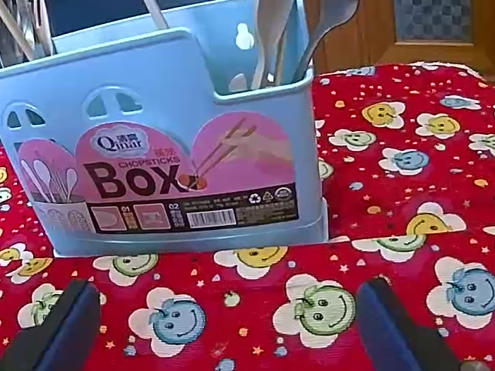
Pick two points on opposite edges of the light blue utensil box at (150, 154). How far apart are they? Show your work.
True size ≈ 14.3 cm
Edge pixels: (135, 17), (161, 251)
Size in the image = √((161 − 135)² + (251 − 17)²) = 235 px
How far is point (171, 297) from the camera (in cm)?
22.2
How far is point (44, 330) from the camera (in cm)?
8.8
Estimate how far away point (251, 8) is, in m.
0.235
